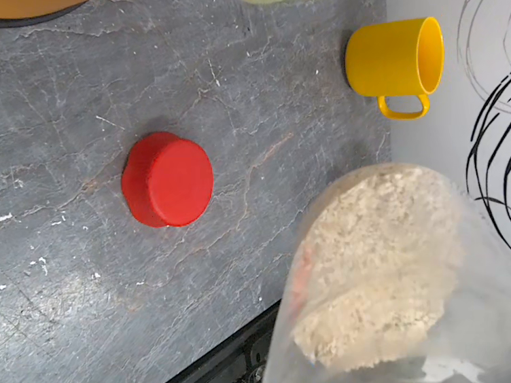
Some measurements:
> If the two objects switched spots, which would shift left in the camera's view, the yellow cup or the red cap at 166,183?
[a] the yellow cup
[b] the red cap
[a] the yellow cup
> Want the red cap at 166,183 closer to the image centre? Push it from which side, right or left?
[a] left
[b] right
[a] left
> For a person standing where the camera is and facing the same way, which hand, right or left, is nearer to the yellow cup?
[a] right
[b] left
[a] right
> A robot must accept the correct claim about distance to the camera. Which does it accept: the yellow cup is nearer or the red cap at 166,183 is nearer?
[a] the yellow cup is nearer
[b] the red cap is nearer
[b] the red cap is nearer
> Would the yellow cup have a smaller row number than the red cap at 166,183 in an image array where row 0 is the top?
[a] yes
[b] no
[a] yes
